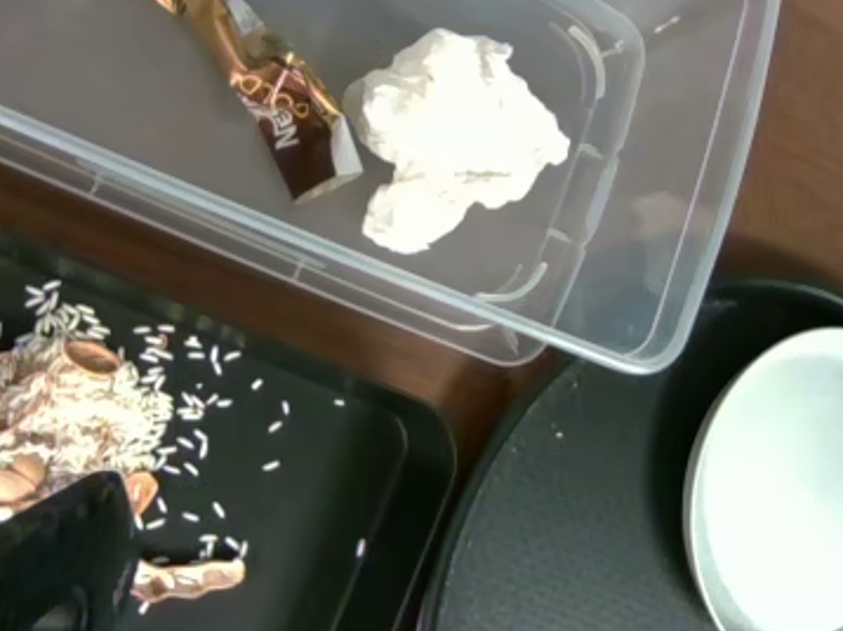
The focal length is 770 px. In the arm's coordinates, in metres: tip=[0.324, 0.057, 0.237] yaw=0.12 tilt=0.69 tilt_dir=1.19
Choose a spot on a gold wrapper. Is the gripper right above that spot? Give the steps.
Gold wrapper: pixel (293, 109)
Where the gripper would land: (292, 389)
Offset right in the picture ≈ -0.009 m
Offset up in the picture ≈ 0.112 m
Picture right, in the arm's axes = (cos(yaw), sin(yaw)) = (cos(0.12), sin(0.12)) = (0.993, 0.120)
Picture up, in the arm's axes = (-sin(yaw), cos(yaw)) = (-0.120, 0.993)
Move = offset right × picture right + offset up × picture up = -0.009 × (0.993, 0.120) + 0.112 × (-0.120, 0.993) = (-0.022, 0.110) m
New position = tip + move = (0.324, 0.057) + (-0.022, 0.110) = (0.302, 0.167) m
Length of the move = √((-0.022)² + 0.110²) = 0.112 m
Lined up (within 0.02 m)? 0.112 ≥ 0.02, so no
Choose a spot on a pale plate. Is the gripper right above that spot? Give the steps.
Pale plate: pixel (827, 413)
Where the gripper would land: (292, 389)
Offset right in the picture ≈ 0.290 m
Offset up in the picture ≈ -0.016 m
Picture right, in the arm's axes = (cos(yaw), sin(yaw)) = (cos(0.12), sin(0.12)) = (0.993, 0.120)
Picture up, in the arm's axes = (-sin(yaw), cos(yaw)) = (-0.120, 0.993)
Move = offset right × picture right + offset up × picture up = 0.290 × (0.993, 0.120) + (-0.016) × (-0.120, 0.993) = (0.290, 0.019) m
New position = tip + move = (0.324, 0.057) + (0.290, 0.019) = (0.614, 0.076) m
Length of the move = √(0.290² + 0.019²) = 0.291 m
Lined up (within 0.02 m)? 0.291 ≥ 0.02, so no
